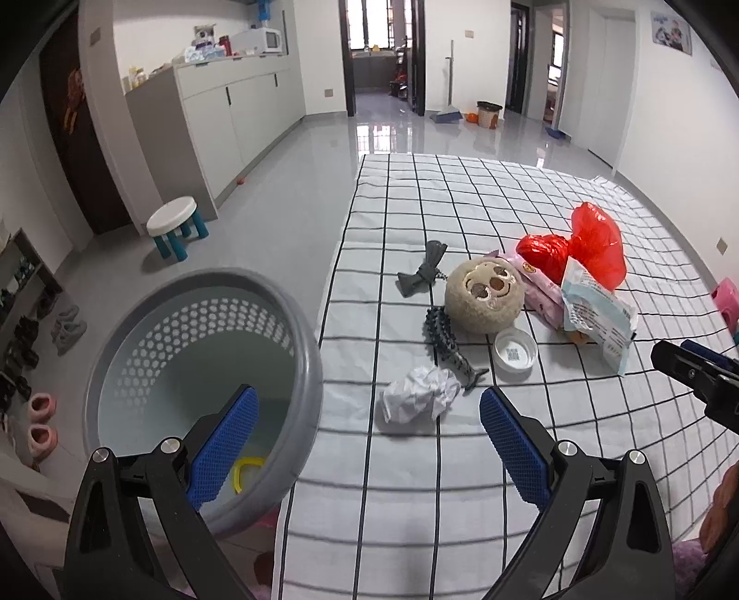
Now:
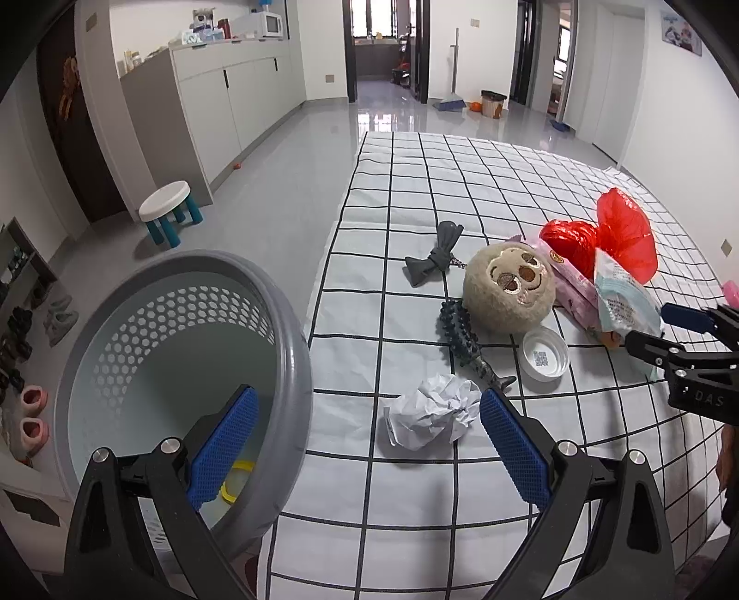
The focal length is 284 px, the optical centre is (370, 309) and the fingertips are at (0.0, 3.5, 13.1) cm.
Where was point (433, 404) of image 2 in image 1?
[417, 386]
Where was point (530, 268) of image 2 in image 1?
[500, 279]
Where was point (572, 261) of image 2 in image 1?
[544, 270]
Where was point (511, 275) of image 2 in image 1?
[482, 285]
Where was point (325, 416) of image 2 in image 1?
[333, 400]
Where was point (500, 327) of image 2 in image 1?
[475, 329]
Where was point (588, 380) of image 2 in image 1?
[557, 372]
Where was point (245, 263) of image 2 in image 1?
[261, 277]
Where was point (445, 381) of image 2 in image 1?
[427, 370]
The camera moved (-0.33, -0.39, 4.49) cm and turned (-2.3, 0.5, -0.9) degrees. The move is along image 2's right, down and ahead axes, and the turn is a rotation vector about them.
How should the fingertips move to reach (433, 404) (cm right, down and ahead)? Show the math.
Match in image 1: (417, 386)
Lens distortion: small
Corrected for the turn = (417, 386) rotated by (2.3, -0.5, 0.9) degrees = (413, 374)
Disparity in y = 374 - 404 = -30 px
Pixels from centre = 374 - 309 = 65 px
Depth = (focal length * move down - pixels from centre * move ahead) / disparity = (284 * (-0.39) - 65 * 4.49) / (-30) = (-110.76 - 291.85) / (-30) = -402.61 / (-30) = 13.4 cm
Right of the camera ~ 3.2 cm
Down from the camera ~ 4.8 cm
Offset = (right, down, depth) - fingertips = (3.2, 4.8, 13.4) - (0.0, 3.5, 13.1) = (3.2, 1.3, 0.3) cm
Between the fingers? maybe
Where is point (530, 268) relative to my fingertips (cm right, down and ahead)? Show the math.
Match in image 1: (500, 279)
Lens distortion: too large to triangulate
Estimated depth ~ 16.9 cm
Right of the camera ~ 10.9 cm
Down from the camera ~ -2.8 cm
Offset = (right, down, depth) - fingertips = (10.9, -2.8, 16.9) - (0.0, 3.5, 13.1) = (10.9, -6.3, 3.8) cm
Between the fingers? no
